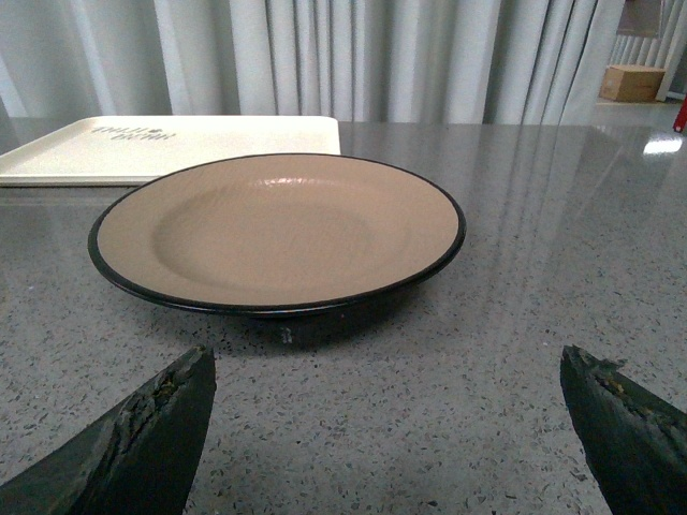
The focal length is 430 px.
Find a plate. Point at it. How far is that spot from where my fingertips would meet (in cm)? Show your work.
Where the fingertips would meet: pixel (377, 358), depth ≈ 10.0 cm
Plate: pixel (275, 235), depth ≈ 29.6 cm
Forward = object depth - fingertip depth = 29.6 - 10.0 = 19.6 cm
Right of the fingertips ≈ -5.5 cm
Down from the fingertips ≈ -4.1 cm
Total distance = √(forward² + right² + down²) = √(19.6² + (-5.5)² + (-4.1)²) = 20.8 cm
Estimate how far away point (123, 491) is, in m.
0.069
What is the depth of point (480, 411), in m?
0.193
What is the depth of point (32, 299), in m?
0.265
